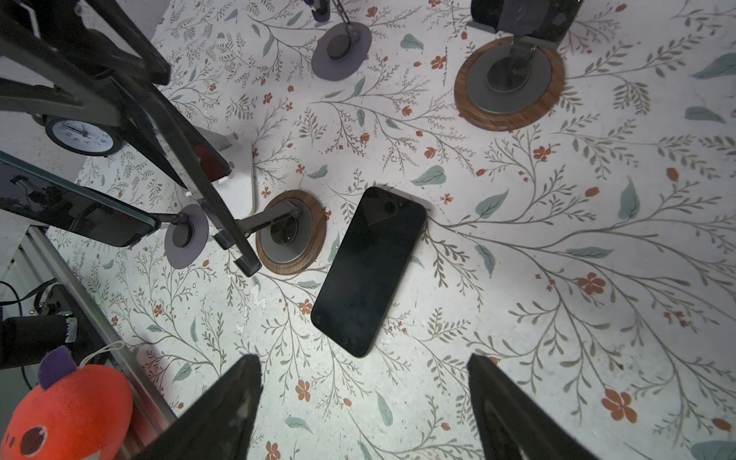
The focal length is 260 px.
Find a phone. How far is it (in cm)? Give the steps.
Location: (384, 229)
Edges: (335, 342), (398, 196)
Apparent size = √((398 - 335)² + (342 - 196)²) = 159 px
True size ≈ 14.5 cm
Distance from the camera = focal length · true size / apparent size = 260 · 14.5 / 159 = 23.7 cm
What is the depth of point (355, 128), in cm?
30.1
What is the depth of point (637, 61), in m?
0.21
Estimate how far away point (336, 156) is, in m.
0.30
